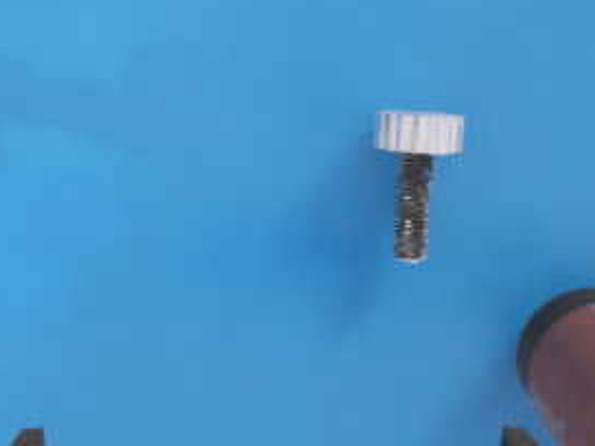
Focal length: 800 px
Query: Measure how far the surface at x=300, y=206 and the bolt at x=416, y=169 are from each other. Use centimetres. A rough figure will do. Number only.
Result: 4
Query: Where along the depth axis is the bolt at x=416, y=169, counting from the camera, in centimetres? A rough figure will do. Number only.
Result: 22
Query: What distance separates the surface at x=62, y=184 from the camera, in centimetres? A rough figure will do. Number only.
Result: 24
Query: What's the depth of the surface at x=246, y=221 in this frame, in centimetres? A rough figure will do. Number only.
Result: 24
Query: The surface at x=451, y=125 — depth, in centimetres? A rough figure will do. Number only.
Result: 22
